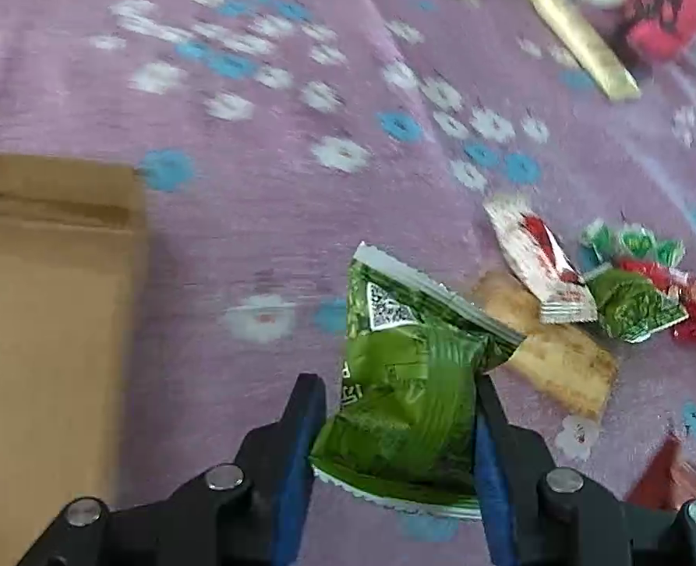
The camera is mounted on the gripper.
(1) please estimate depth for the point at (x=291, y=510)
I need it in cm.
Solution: Approximately 8.3 centimeters.
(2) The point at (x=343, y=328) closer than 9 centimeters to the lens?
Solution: no
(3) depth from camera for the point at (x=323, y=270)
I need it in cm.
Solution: The depth is 20.3 centimeters.
